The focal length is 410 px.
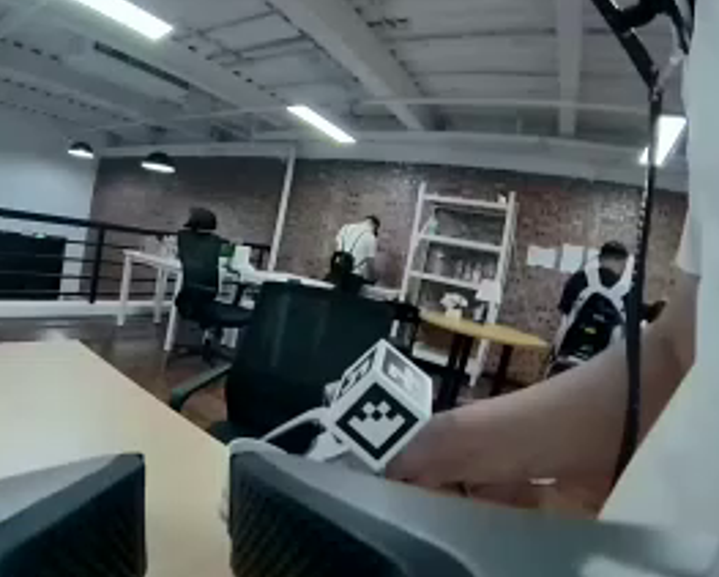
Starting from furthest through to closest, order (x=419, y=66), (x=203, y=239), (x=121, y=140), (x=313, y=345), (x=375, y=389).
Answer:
1. (x=121, y=140)
2. (x=419, y=66)
3. (x=203, y=239)
4. (x=313, y=345)
5. (x=375, y=389)

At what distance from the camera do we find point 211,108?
14.617ft

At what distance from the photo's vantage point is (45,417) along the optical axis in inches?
21.41

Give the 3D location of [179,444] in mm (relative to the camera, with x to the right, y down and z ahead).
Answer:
(-281, 272, 636)

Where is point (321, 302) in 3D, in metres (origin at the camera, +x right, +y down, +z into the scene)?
(-0.122, 0.046, 1.398)

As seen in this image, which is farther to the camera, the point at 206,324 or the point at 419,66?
the point at 419,66

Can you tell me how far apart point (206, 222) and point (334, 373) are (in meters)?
2.02

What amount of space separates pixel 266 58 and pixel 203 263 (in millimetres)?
2164

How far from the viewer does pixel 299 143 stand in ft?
16.84

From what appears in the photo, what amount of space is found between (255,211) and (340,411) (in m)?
4.94

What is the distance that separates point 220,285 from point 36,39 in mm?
3359

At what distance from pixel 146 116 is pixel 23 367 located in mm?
4567

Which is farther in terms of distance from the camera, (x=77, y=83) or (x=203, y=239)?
(x=77, y=83)

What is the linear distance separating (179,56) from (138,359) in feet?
9.52

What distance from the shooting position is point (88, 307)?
127.48 inches

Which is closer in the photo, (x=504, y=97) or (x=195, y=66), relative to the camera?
(x=195, y=66)

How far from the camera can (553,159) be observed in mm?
4596

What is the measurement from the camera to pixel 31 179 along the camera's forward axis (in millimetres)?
3818

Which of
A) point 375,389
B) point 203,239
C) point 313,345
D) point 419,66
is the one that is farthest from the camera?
point 419,66

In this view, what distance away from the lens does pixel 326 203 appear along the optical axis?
5069 mm

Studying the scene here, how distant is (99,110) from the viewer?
3.99m

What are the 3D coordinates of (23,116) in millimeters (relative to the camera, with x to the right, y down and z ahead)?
(-3966, -2159, 3614)

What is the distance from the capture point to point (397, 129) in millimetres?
4860
